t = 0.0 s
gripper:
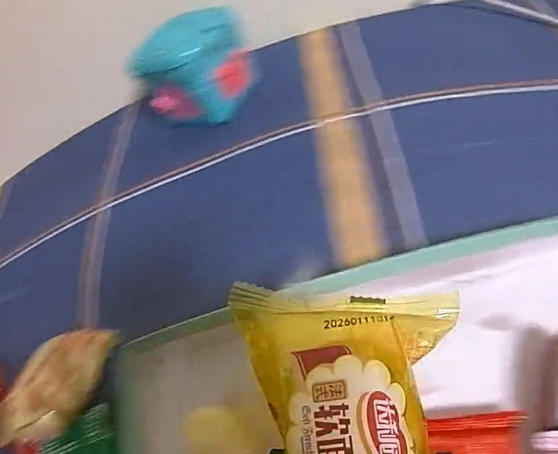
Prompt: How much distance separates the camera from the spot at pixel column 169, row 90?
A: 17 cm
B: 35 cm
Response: B

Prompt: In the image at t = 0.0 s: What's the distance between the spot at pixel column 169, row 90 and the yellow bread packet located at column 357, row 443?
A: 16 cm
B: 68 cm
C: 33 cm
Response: C

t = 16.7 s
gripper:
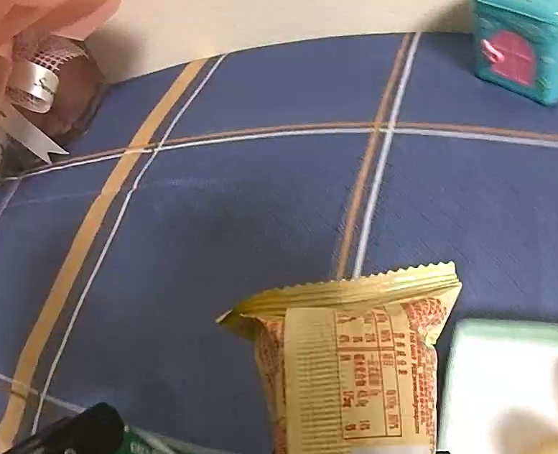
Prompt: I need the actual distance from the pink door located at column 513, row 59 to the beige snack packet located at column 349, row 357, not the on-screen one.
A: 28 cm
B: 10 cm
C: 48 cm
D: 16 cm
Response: A

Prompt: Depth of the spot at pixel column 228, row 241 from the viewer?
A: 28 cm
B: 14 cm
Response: A

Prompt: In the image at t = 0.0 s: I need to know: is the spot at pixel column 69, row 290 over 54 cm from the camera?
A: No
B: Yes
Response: A

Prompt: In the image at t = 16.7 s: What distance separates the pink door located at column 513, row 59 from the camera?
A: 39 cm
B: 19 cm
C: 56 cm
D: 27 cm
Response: D

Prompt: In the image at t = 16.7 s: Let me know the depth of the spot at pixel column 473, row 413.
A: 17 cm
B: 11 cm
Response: A

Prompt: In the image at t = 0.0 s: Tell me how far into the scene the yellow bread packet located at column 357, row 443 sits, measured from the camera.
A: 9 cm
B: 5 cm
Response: A

